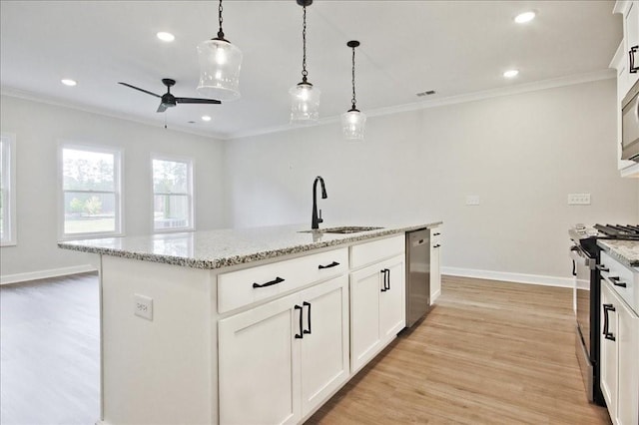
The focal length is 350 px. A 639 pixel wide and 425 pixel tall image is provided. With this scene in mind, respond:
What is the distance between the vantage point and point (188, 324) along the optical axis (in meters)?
1.22

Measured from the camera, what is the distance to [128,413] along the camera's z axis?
1.47 m

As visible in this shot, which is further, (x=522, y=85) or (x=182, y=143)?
(x=182, y=143)

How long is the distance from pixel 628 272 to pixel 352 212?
4.87 meters

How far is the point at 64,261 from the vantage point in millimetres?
5383

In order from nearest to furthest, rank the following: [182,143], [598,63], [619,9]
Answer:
[619,9] → [598,63] → [182,143]

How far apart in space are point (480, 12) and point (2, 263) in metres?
6.40

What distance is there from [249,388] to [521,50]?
394 cm

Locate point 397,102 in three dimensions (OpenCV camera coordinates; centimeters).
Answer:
(119, -167, 531)

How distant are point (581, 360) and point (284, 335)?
1851 mm

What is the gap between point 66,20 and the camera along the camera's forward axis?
2975 millimetres

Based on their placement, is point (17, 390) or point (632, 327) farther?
point (17, 390)

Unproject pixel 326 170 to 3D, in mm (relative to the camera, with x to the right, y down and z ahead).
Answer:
(136, -770, 6355)

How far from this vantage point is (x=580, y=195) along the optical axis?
426cm

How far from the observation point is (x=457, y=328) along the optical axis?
2.94m

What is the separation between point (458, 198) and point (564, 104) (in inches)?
66.6

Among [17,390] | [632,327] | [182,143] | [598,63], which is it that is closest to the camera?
[632,327]

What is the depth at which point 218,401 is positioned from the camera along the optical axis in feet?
3.90

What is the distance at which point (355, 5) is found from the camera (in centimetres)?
272

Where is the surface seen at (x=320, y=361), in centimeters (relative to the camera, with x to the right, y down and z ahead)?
(1, 72, 170)

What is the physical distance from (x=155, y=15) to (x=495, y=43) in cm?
309

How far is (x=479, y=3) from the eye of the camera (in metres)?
2.72

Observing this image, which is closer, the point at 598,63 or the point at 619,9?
the point at 619,9
